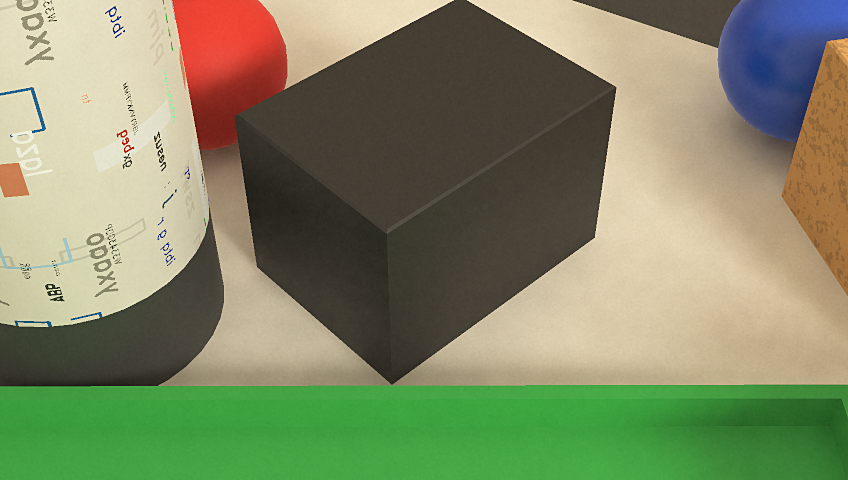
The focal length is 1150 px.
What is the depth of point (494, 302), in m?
0.39
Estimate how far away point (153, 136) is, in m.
0.32
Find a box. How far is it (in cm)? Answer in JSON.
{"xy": [425, 180], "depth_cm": 33.8}
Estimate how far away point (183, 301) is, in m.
0.36
